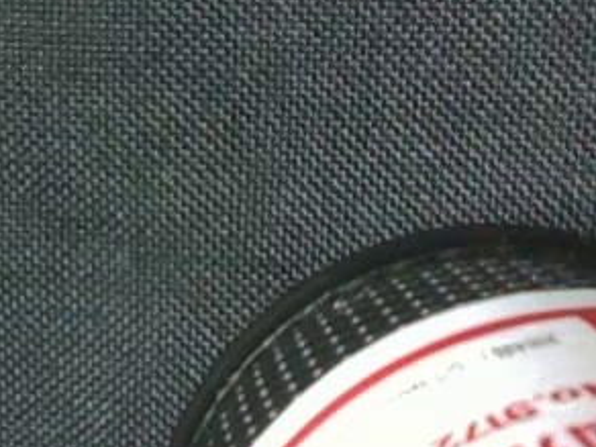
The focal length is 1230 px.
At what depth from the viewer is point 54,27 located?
215mm

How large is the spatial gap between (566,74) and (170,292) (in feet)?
0.257

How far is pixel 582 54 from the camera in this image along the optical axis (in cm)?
21.6

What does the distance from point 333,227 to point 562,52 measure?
0.159 feet

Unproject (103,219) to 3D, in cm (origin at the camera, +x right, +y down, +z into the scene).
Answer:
(-3.5, -0.1, 22.2)

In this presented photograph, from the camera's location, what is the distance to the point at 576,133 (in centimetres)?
21.8

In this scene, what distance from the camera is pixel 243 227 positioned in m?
0.221

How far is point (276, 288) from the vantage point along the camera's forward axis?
0.224 meters

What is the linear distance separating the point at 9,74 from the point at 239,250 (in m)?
0.051

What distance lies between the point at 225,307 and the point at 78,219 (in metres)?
0.031

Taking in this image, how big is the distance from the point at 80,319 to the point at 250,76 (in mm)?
54

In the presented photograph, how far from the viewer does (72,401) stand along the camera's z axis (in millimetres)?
228

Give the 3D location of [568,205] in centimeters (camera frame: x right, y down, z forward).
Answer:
(4.6, -0.3, 22.0)

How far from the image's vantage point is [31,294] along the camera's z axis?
0.224m

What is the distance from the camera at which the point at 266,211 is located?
22.1cm

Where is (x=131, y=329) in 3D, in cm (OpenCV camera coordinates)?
(-3.0, 1.9, 22.5)

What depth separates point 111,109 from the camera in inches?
8.53

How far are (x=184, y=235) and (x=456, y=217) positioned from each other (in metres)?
0.048
